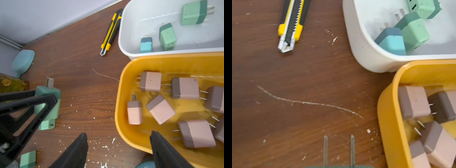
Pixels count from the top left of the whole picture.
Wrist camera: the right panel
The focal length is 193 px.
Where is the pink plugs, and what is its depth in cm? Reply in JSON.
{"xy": [444, 146], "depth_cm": 24.6}
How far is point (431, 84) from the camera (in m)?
0.302
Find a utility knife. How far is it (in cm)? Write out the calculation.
Position in the image: (299, 3)
Edge pixels: (284, 1), (308, 8)
Size in pixels = √((308 - 284)² + (8 - 1)²) = 25 px
Physical size ≈ 3.5 cm
Depth = focal length · physical size / size in pixels = 193 · 3.5 / 25 = 27.0 cm
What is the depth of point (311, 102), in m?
0.250
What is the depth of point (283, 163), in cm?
21.7
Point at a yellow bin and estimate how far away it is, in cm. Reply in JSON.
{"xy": [394, 81], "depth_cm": 21.6}
